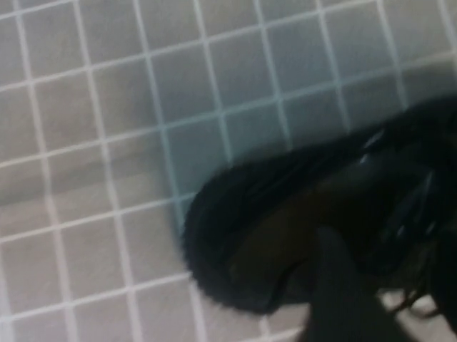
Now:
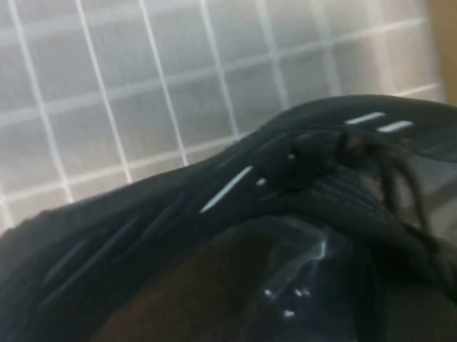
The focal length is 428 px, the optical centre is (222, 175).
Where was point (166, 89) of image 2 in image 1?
[280, 104]
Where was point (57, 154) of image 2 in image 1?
[173, 168]
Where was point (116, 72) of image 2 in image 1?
[231, 88]
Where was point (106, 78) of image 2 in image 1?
[222, 94]
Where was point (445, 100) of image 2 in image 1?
out of view
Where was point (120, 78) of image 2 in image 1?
[235, 93]
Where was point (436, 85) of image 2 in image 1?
out of view
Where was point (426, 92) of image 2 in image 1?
out of view
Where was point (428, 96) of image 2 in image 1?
out of view
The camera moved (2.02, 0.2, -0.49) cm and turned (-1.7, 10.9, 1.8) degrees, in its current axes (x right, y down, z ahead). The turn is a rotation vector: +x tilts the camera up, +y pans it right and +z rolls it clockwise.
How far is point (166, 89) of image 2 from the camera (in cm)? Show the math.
Match in image 1: (280, 104)
Lens distortion: small
With the camera's turn undone = (280, 104) rotated by (1.7, -10.9, -1.8) degrees = (196, 91)
Shift in x = 196 - 166 = 30 px
Pixels from centre = 196 - 222 = -26 px
Depth = (focal length × move right - pixels from centre × move ahead) / shift = (428 × 2.02 - (-26) × (-0.49)) / 30 = (864.56 - 12.74) / 30 = 851.82 / 30 = 28.4 cm
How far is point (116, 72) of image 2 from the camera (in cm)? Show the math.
Match in image 1: (231, 88)
Lens distortion: small
With the camera's turn undone = (231, 88) rotated by (1.7, -10.9, -1.8) degrees = (146, 74)
Shift in x = 146 - 116 = 30 px
Pixels from centre = 146 - 222 = -76 px
Depth = (focal length × move right - pixels from centre × move ahead) / shift = (428 × 2.02 - (-76) × (-0.49)) / 30 = (864.56 - 37.24) / 30 = 827.32 / 30 = 27.6 cm
